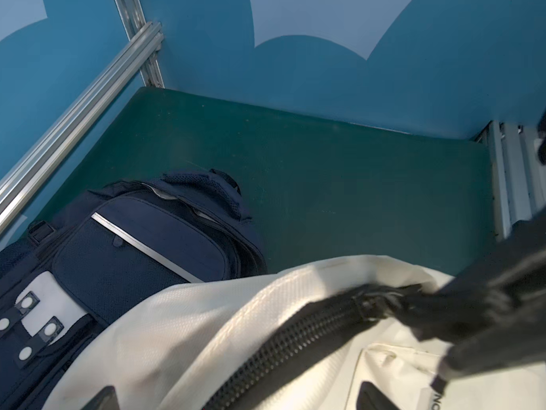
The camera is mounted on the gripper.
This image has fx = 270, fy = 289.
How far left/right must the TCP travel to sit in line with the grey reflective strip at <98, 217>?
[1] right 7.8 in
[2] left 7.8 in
2
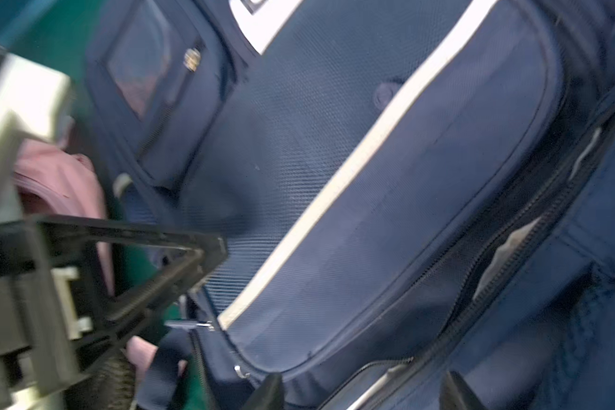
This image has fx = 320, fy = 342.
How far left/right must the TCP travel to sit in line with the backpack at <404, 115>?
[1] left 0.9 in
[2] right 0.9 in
2
